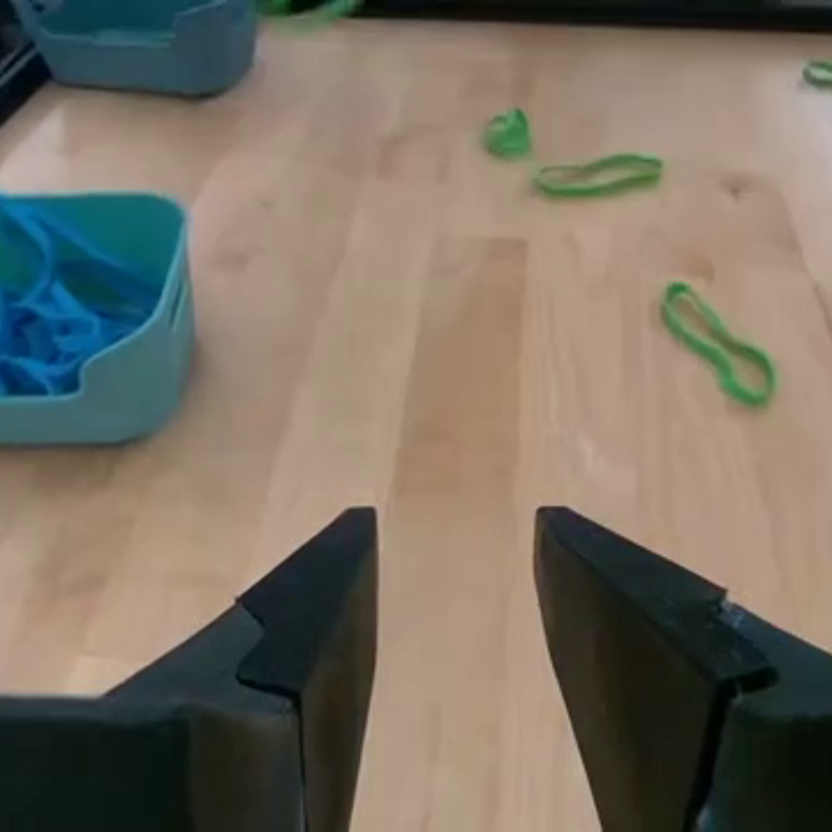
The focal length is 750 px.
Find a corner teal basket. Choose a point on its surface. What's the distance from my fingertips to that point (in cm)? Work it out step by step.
Where the fingertips would meet: pixel (459, 554), depth ≈ 11.0 cm
Corner teal basket: pixel (169, 47), depth ≈ 47.8 cm
Ahead = object depth - fingertip depth = 47.8 - 11.0 = 36.8 cm
Right of the fingertips ≈ -15.1 cm
Down from the fingertips ≈ -26.1 cm
Distance = sqrt(ahead^2 + right^2 + down^2) = sqrt(36.8^2 + (-15.1)^2 + (-26.1)^2) = 47.6 cm
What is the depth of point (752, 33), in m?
0.55
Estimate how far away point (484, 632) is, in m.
0.25
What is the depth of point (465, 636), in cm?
25.0
